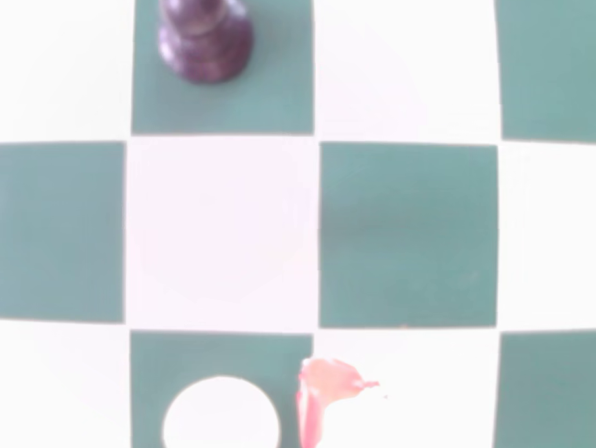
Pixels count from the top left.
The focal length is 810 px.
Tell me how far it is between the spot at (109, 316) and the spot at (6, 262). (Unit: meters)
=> 0.024 m
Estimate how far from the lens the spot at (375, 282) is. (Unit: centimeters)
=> 15.7 cm
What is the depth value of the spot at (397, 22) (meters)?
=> 0.158 m
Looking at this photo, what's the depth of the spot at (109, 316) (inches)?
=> 6.1 in
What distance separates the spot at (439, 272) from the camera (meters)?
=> 0.157 m
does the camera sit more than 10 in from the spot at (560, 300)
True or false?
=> False
